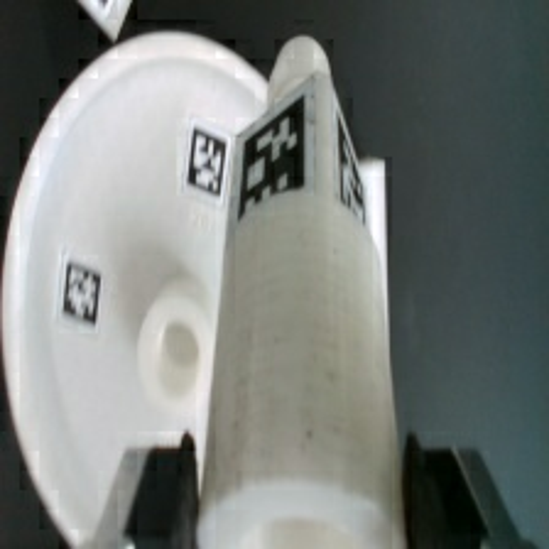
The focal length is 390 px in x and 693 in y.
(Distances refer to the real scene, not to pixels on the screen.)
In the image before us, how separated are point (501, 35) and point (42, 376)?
29.8cm

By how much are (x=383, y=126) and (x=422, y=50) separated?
3.4 centimetres

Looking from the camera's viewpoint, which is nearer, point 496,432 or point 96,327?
point 96,327

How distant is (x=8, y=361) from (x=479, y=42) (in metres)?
0.295

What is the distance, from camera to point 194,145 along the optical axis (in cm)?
22.5

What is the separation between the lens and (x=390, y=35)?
0.759 feet

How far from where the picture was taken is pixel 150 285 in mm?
231

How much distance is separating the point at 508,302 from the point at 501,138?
0.196 feet

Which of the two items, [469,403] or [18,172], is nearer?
[18,172]

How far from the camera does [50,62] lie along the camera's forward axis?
0.713 feet

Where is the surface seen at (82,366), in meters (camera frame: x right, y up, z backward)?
(-0.117, -0.033, -0.233)

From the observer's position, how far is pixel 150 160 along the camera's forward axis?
0.224 meters

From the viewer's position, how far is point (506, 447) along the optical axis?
262 mm

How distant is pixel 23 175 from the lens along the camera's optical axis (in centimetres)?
22.2

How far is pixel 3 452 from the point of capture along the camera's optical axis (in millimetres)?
238

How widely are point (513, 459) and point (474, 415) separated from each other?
0.034 m

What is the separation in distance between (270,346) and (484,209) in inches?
8.47

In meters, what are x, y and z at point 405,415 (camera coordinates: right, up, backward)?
(0.084, -0.054, -0.257)

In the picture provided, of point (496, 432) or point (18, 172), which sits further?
point (496, 432)

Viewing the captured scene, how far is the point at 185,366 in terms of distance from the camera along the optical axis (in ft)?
0.752

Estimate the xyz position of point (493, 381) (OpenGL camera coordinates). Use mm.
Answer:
(142, -41, -257)
